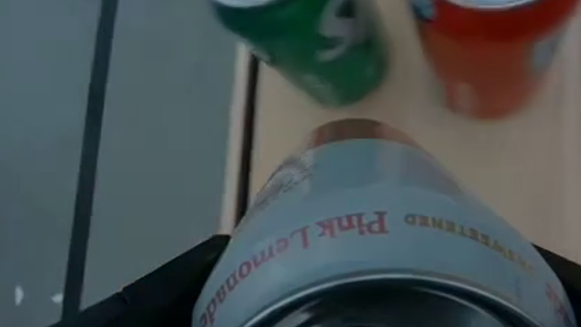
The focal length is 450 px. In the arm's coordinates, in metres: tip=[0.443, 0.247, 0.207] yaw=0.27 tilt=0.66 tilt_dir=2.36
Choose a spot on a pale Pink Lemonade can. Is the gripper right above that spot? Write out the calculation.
Pale Pink Lemonade can: pixel (386, 276)
Where the gripper would land: (367, 259)
Offset right in the image ≈ 0.017 m
Offset up in the image ≈ -0.004 m
Image right, in the arm's axes = (cos(yaw), sin(yaw)) = (cos(0.27), sin(0.27)) = (0.964, 0.267)
Image up, in the arm's axes = (-sin(yaw), cos(yaw)) = (-0.267, 0.964)
Move = offset right * image right + offset up * image up = 0.017 * (0.964, 0.267) + (-0.004) * (-0.267, 0.964) = (0.017, 0.001) m
Target = tip + move = (0.443, 0.247) + (0.017, 0.001) = (0.460, 0.248) m
Length of the move = sqrt(0.017^2 + 0.001^2) = 0.017 m
Lined up (within 0.02 m)? 0.017 < 0.02, so yes
